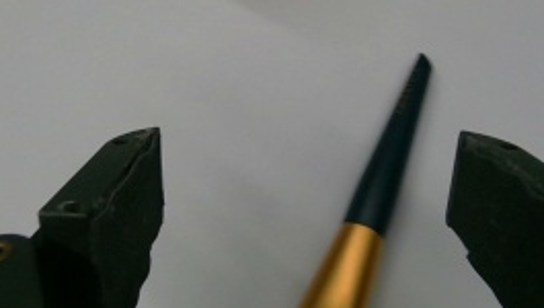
**Question:** What depth would a depth sensor at the camera report for the brush at 376,216 in centimetres?
**Answer:** 16.8 cm

**Question:** which one closer to camera, the surface at 113,150 or the surface at 298,136?
**Answer:** the surface at 113,150

**Question:** From the surface at 475,286, how far is the brush at 376,216 in centimetres?
**Answer:** 4.2 cm

**Question:** Calculate the distance from the surface at 113,150 to the surface at 528,62. Report lengths in centimetres.
**Answer:** 20.8 cm

**Question:** Give me the range from the camera to the surface at 58,253. Report lengths in centimetres.
**Answer:** 6.8 cm

**Question:** If you measured from the camera, would the surface at 475,286 or the surface at 54,31 be closer?
**Answer:** the surface at 475,286

